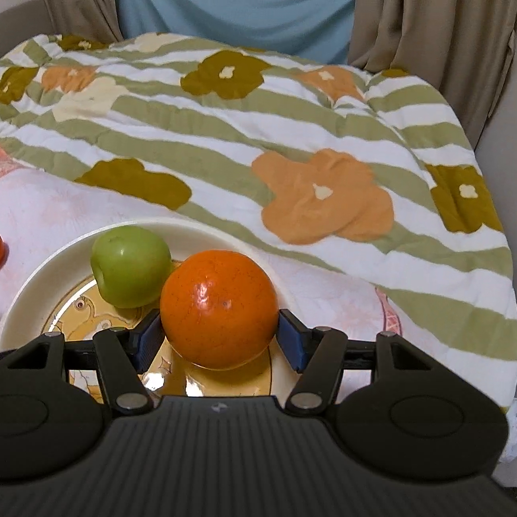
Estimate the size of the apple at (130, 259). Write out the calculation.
Real size ≈ 5.2 cm
Opposite edges: (121, 226), (143, 307)
Size in the image = √((143 − 121)² + (307 − 226)²) = 84 px
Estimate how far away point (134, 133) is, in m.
0.653
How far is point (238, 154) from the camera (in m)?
0.566
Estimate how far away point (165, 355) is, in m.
0.178
